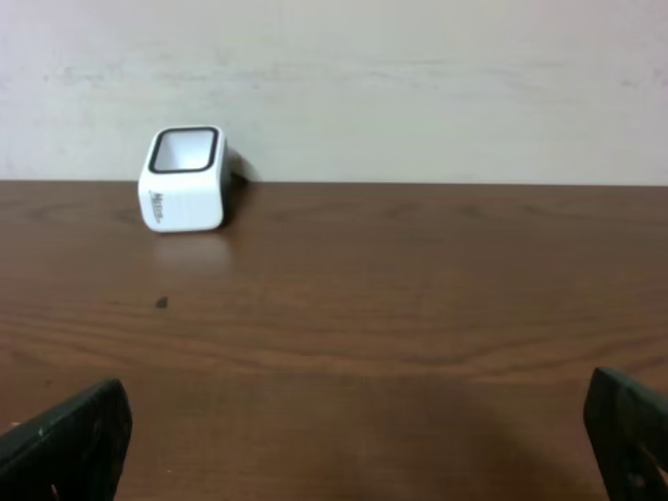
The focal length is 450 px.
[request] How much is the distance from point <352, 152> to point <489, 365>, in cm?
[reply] 35 centimeters
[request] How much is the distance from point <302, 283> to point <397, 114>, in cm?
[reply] 27 centimeters
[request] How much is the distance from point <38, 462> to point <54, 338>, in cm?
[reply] 34 centimeters
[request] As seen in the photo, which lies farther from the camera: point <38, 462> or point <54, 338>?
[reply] point <54, 338>
